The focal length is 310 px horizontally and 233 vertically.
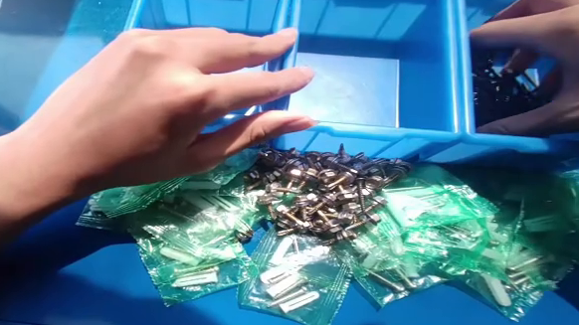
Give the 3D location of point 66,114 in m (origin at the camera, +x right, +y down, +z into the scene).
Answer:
(-0.094, -0.028, 0.121)

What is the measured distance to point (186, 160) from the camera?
14.5 centimetres

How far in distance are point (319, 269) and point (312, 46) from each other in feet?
0.74

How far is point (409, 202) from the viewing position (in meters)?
0.21

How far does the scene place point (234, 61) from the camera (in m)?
0.15

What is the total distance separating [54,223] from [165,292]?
3.57 inches

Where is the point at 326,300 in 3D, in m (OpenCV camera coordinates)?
(0.022, 0.107, 0.179)

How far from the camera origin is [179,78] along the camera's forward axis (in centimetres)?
11.4

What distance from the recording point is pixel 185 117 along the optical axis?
0.389 feet

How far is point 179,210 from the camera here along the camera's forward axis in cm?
17.9

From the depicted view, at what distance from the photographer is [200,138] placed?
146 millimetres

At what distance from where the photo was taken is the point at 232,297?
0.17 metres

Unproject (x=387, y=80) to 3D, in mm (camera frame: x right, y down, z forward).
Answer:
(68, -79, 275)

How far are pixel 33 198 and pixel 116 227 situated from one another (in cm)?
6.7

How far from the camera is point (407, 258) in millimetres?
199
